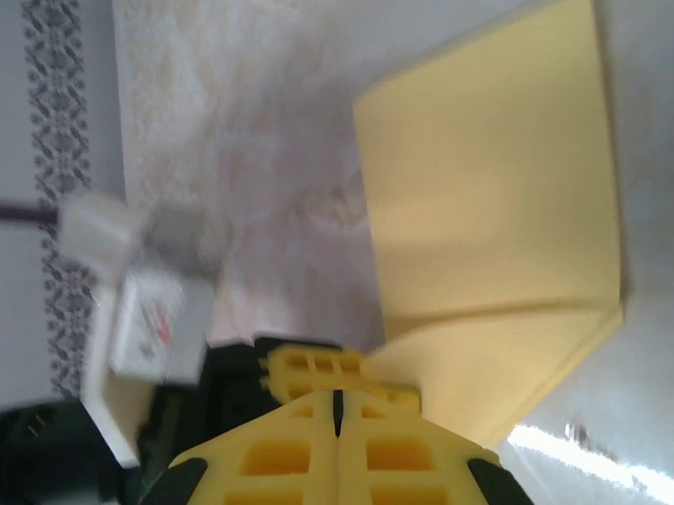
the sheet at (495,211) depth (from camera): 14.2cm.
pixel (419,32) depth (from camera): 16.2cm.
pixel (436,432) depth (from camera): 7.1cm.
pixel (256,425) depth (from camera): 7.5cm.
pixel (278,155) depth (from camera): 25.2cm.
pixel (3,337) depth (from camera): 56.1cm.
